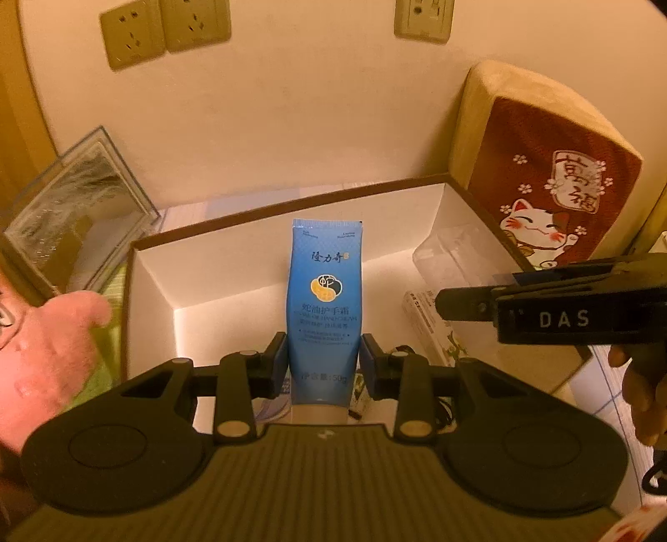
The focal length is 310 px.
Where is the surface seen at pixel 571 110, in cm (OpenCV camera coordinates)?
(28.4, -17.9, 24.1)

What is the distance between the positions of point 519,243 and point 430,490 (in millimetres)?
413

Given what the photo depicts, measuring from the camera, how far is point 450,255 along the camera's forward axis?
359 millimetres

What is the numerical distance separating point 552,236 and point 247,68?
1.508 ft

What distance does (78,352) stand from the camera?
0.21 m

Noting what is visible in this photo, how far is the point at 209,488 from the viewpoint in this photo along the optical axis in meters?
0.04

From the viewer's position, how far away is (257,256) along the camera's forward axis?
0.32m

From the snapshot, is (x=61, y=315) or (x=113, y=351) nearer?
(x=61, y=315)

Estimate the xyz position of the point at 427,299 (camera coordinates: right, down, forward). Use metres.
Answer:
(0.110, 0.038, 0.321)

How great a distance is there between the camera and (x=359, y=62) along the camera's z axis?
354 mm

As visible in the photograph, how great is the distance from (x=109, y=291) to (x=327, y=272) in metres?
0.35

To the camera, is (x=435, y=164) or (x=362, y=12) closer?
(x=362, y=12)

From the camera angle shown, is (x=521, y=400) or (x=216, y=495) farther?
(x=521, y=400)

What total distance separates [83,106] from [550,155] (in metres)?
0.60

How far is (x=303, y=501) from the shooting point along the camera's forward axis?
0.04m

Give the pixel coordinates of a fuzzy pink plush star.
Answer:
(46, 354)

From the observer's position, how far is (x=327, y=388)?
14.0cm

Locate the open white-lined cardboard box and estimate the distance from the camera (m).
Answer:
[150,300], 0.270 m

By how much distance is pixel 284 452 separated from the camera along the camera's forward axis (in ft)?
0.17
